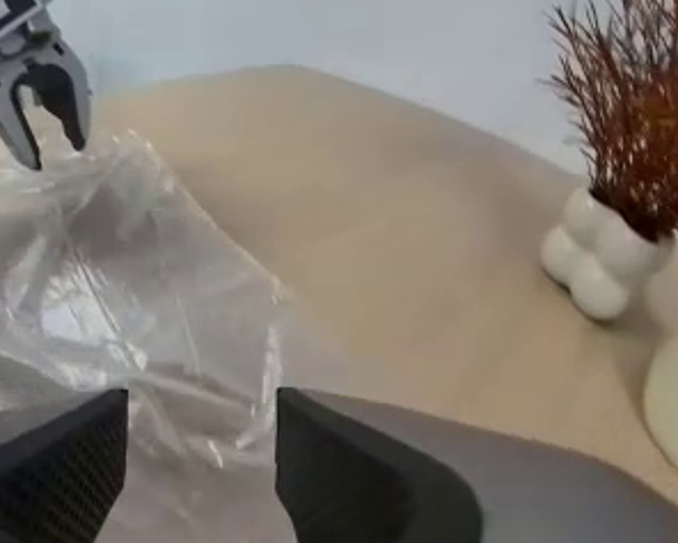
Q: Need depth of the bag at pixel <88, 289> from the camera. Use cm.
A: 19.9
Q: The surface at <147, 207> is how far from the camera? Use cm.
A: 27.7
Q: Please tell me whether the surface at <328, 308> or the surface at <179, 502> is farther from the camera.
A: surface at <328, 308>
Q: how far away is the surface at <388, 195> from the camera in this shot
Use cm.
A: 37.2
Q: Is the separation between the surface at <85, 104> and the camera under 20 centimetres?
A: No.
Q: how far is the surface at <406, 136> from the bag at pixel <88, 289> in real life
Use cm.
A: 47.8
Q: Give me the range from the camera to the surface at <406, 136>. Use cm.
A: 51.9
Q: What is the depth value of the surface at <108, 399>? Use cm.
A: 8.7
